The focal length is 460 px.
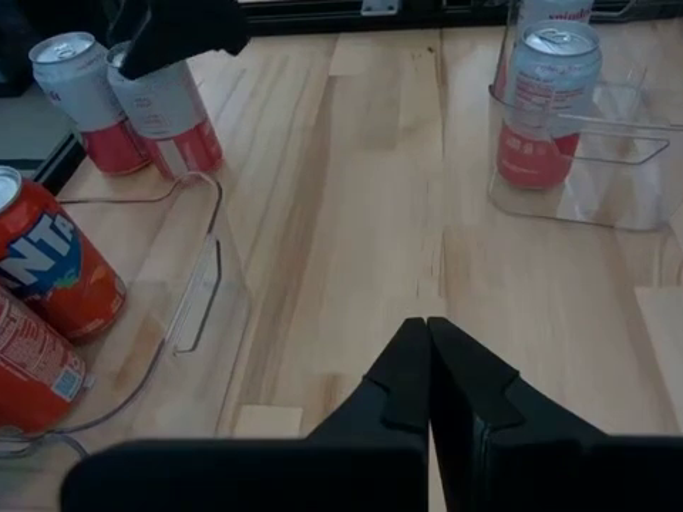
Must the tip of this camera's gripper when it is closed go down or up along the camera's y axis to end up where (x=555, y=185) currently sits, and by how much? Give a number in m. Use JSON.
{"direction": "up", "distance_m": 0.077}

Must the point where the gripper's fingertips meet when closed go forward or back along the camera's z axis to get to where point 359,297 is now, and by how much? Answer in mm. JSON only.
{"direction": "forward", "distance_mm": 248}

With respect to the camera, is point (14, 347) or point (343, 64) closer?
point (14, 347)

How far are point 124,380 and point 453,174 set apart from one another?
1.058ft

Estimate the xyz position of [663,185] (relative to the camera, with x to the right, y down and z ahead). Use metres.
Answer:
(0.242, -0.053, 0.325)

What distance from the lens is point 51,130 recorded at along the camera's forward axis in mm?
2255

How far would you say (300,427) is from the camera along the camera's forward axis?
297 millimetres

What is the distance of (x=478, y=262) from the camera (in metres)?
0.361

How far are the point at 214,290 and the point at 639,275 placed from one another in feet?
1.090

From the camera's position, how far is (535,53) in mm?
319

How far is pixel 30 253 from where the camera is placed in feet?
0.960

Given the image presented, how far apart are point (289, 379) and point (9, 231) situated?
0.622 ft

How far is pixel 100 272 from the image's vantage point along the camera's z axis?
0.346 metres

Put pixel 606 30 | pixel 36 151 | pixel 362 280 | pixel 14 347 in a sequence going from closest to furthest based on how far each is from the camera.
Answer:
1. pixel 14 347
2. pixel 362 280
3. pixel 606 30
4. pixel 36 151

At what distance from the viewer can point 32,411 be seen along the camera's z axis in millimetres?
296

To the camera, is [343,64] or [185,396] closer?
[185,396]

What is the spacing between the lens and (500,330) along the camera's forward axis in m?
0.321

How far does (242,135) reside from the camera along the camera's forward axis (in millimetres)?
516

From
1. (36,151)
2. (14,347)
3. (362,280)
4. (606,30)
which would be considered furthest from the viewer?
(36,151)

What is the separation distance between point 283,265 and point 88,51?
0.252 metres

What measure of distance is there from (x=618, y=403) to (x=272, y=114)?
1.456ft

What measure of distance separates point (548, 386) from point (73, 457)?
0.311 meters

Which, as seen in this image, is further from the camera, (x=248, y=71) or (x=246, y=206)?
(x=248, y=71)

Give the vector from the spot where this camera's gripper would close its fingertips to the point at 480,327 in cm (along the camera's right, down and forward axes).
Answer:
(8.1, 3.2, 21.6)

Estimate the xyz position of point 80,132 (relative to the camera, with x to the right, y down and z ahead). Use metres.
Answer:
(-0.245, -0.116, 0.452)

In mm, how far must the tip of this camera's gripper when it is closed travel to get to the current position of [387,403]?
45

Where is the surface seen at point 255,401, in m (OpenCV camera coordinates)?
(-0.057, 0.098, 0.314)
